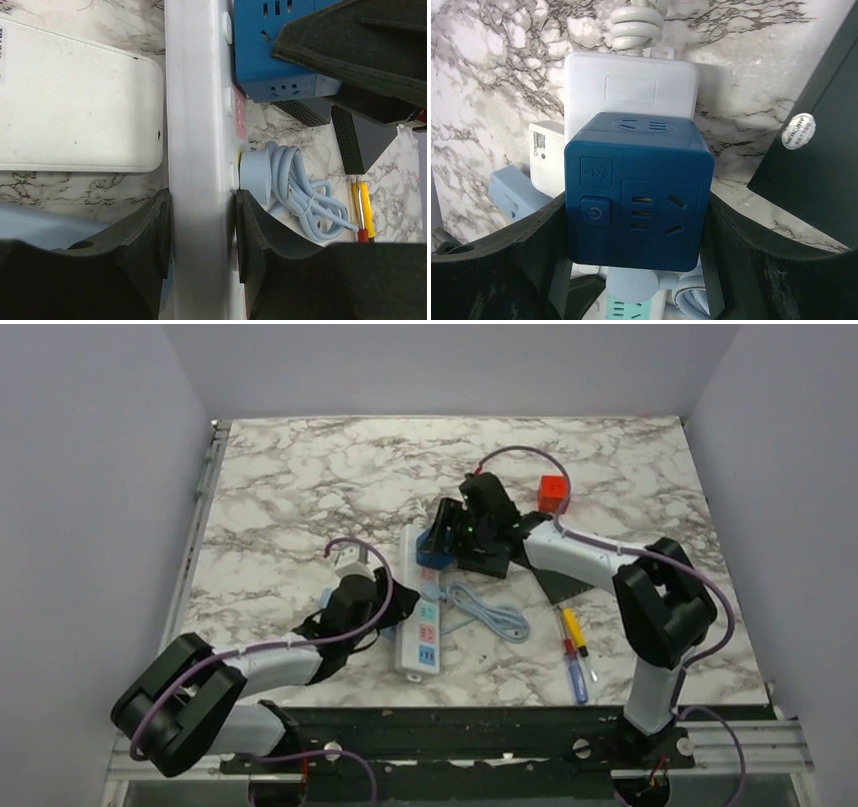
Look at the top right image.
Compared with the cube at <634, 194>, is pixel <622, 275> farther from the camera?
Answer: yes
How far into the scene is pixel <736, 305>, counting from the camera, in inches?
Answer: Roughly 3.2in from the viewpoint.
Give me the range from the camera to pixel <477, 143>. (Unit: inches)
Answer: It's roughly 15.1in from the lens.
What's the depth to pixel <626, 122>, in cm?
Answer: Close to 13.4cm.
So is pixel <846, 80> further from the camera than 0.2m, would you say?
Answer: no
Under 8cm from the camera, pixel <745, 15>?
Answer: no
